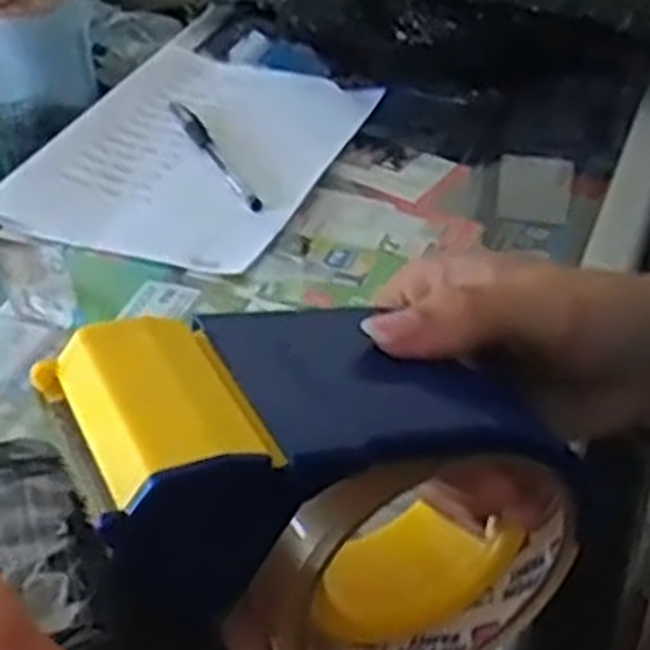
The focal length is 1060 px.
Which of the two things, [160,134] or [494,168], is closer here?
[160,134]

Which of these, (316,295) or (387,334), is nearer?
(387,334)

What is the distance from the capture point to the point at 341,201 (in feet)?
2.243

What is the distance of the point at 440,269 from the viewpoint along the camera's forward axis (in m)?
0.297

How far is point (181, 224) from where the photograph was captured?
2.097 feet

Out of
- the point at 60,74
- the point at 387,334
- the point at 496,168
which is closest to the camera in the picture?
the point at 387,334

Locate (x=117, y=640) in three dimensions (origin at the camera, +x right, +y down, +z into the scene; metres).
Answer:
(-0.043, 0.065, 0.217)

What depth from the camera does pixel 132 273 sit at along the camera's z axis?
62.8 centimetres

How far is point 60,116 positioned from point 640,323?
2.498 feet

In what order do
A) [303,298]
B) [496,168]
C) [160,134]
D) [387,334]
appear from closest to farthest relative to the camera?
[387,334]
[303,298]
[160,134]
[496,168]

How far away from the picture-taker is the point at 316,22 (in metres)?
0.792

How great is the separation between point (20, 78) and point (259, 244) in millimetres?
590

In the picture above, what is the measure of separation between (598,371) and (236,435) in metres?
0.124

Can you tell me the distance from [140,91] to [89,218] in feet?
0.528

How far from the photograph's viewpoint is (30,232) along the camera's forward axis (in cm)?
63.8

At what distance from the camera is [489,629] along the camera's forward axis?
294 mm

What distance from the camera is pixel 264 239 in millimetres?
627

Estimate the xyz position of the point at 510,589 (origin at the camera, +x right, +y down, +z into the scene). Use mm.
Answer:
(52, 75, 295)

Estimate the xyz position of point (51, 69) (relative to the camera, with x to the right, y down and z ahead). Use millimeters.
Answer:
(-281, -262, 1126)

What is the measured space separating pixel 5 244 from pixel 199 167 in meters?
0.130

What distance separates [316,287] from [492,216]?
1.007 feet

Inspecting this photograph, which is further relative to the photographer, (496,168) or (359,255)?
(496,168)

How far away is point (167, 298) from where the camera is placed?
0.606 meters
